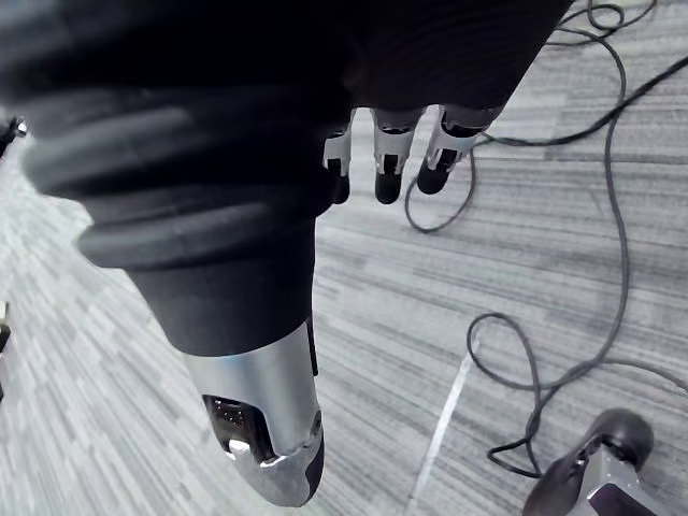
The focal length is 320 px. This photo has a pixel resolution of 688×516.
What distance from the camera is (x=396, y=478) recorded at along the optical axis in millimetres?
518

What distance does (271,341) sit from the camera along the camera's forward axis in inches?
2.57

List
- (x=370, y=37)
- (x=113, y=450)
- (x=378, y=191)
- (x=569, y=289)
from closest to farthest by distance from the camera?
(x=370, y=37) < (x=378, y=191) < (x=569, y=289) < (x=113, y=450)

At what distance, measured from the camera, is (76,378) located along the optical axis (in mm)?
1281

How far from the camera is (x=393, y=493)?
51.4 cm

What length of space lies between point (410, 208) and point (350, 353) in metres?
0.307

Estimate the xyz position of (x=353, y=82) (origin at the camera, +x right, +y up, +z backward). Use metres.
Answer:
(0.004, 0.038, -0.066)

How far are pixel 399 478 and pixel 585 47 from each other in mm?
777

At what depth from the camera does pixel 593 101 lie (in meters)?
0.516

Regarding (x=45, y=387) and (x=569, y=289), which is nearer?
(x=569, y=289)

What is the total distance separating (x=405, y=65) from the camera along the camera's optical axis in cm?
7.1

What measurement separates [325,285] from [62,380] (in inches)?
53.18

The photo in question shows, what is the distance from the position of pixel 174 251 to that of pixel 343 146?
10.7 cm

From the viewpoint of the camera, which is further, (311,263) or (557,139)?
(557,139)

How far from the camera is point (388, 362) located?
1.897ft

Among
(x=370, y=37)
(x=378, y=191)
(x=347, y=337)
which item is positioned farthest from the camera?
(x=347, y=337)

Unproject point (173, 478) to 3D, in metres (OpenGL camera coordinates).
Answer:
(-0.404, -0.523, -0.816)

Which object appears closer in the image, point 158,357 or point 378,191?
point 378,191

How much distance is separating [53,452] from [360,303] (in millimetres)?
1382

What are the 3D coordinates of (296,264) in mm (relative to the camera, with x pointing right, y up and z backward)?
(-7, 1, -62)

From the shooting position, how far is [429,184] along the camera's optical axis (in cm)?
18.0

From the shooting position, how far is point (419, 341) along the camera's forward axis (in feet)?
1.831

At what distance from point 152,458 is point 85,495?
0.359 meters
